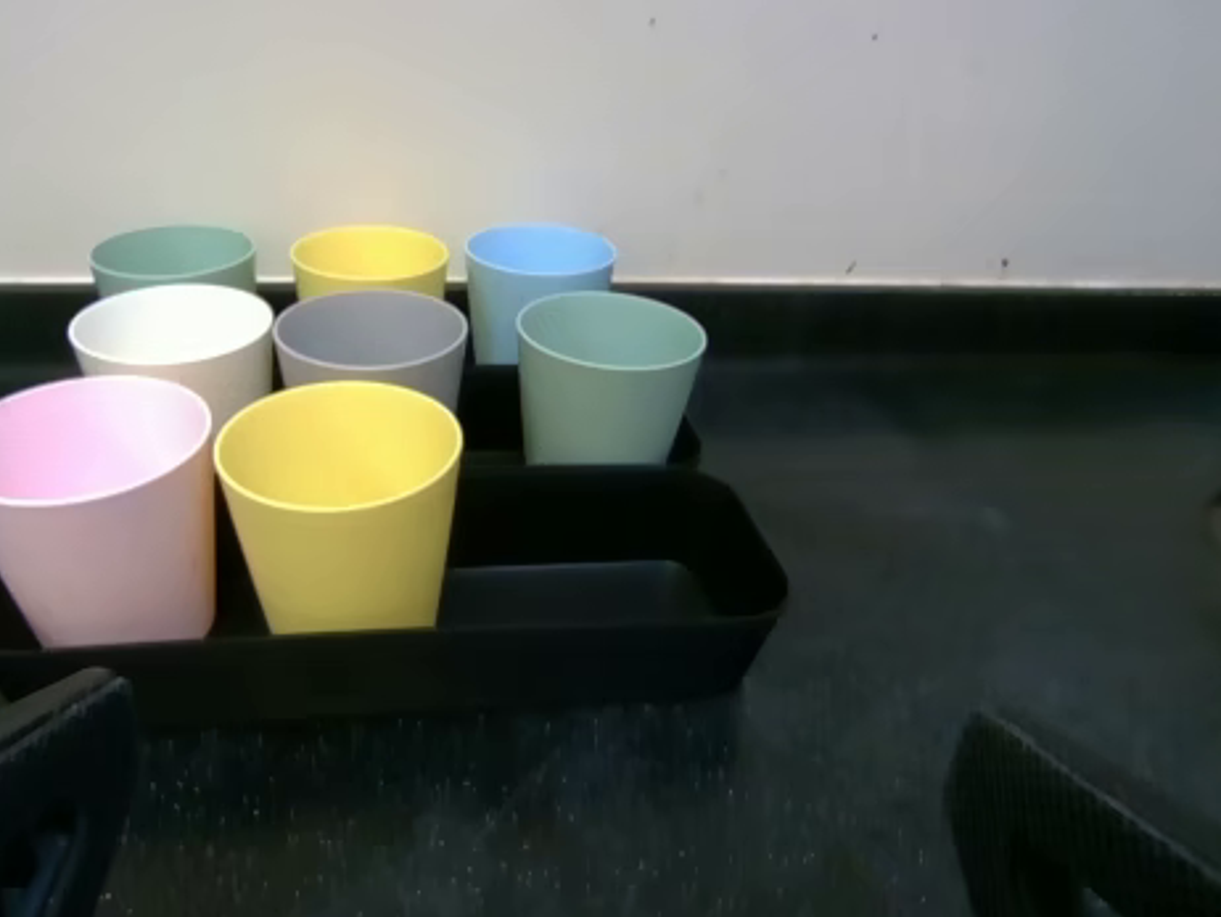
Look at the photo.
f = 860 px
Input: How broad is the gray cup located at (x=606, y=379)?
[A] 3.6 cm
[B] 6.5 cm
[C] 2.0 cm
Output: [B] 6.5 cm
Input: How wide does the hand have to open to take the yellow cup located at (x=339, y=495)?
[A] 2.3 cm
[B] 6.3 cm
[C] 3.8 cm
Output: [B] 6.3 cm
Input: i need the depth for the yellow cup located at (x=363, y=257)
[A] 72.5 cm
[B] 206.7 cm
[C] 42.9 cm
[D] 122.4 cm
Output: [C] 42.9 cm
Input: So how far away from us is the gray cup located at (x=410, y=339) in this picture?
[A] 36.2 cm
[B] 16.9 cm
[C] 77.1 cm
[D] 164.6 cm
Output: [A] 36.2 cm
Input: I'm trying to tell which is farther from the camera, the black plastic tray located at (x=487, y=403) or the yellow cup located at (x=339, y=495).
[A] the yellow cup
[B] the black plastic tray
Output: [B] the black plastic tray
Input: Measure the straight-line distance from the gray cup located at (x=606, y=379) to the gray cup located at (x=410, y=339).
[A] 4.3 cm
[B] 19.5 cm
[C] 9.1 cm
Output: [C] 9.1 cm
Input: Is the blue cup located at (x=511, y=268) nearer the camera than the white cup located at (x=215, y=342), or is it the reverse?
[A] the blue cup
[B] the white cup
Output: [B] the white cup
